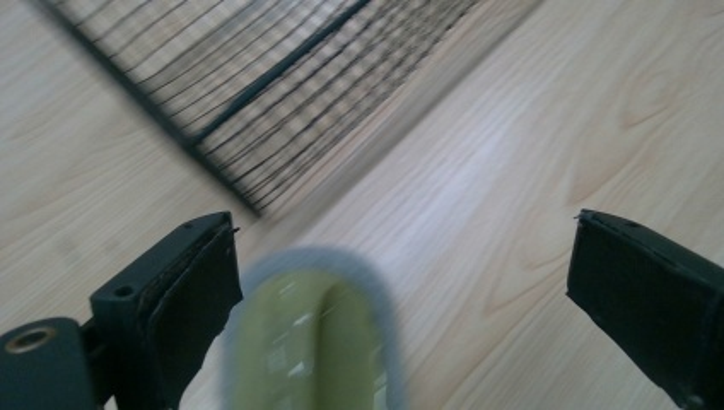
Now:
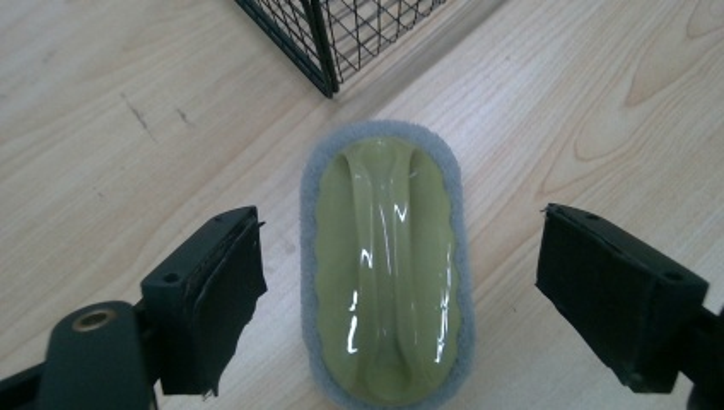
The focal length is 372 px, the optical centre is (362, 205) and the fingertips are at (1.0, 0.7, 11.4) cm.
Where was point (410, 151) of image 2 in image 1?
[326, 288]
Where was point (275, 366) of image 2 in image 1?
out of view
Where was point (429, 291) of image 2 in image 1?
out of view
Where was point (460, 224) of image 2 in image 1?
[397, 357]
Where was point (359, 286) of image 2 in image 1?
out of view
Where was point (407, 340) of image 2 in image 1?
out of view
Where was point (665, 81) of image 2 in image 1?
[608, 173]
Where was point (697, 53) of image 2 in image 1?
[637, 141]
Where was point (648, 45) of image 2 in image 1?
[584, 137]
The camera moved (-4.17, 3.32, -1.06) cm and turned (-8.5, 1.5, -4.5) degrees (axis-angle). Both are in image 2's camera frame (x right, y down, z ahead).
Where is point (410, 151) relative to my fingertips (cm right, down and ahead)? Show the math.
Match in image 1: (326, 288)
Lens distortion: small
Corrected for the turn = (326, 288) rotated by (8.5, -1.5, 4.5) degrees = (313, 228)
Shift in x = 313 - 410 = -97 px
Pixels from centre = 313 - 362 = -49 px
Depth = (focal length × move right - pixels from centre × move ahead) / shift = (372 × (-4.17) - (-49) × (-1.06)) / (-97) = (-1551.24 - 51.94) / (-97) = -1603.18 / (-97) = 16.5 cm
Right of the camera = (x - centre x) × depth / focal length = (410 - 362) × 16.5 / 372 = 2.1 cm
Down from the camera = (y - centre y) × depth / focal length = (151 - 205) × 16.5 / 372 = -2.4 cm
Offset = (right, down, depth) - fingertips = (2.1, -2.4, 16.5) - (1.0, 0.7, 11.4) = (1.1, -3.1, 5.1) cm
Is that point where the fingertips would close? no
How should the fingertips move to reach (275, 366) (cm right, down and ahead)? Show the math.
Match in image 1: out of view, so can't triangulate
Depth ≈ 18.4 cm
Right of the camera = (x - centre x) × depth / focal length = (275 - 362) × 18.4 / 372 = -4.3 cm
Down from the camera = (y - centre y) × depth / focal length = (366 - 205) × 18.4 / 372 = 8.0 cm
Offset = (right, down, depth) - fingertips = (-4.3, 8.0, 18.4) - (1.0, 0.7, 11.4) = (-5.3, 7.3, 7.0) cm
Is that point where the fingertips would close? no
